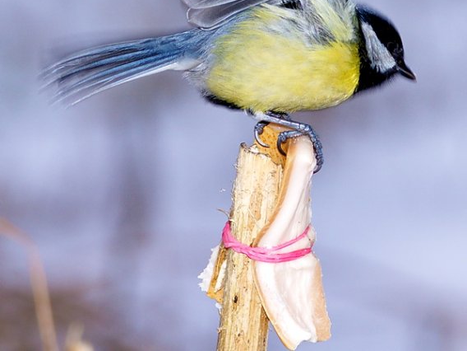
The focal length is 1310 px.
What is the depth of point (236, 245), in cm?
43.5
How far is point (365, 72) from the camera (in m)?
0.532
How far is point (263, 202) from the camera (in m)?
0.442
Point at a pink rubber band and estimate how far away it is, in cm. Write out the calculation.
Location: (265, 250)
Edges: (222, 242), (311, 252)
Apparent size = √((311 - 222)² + (252 - 242)²) = 90 px
Real size ≈ 2.9 cm
Distance from the camera = focal length × real size / apparent size = 1310 × 2.9 / 90 = 42.2 cm
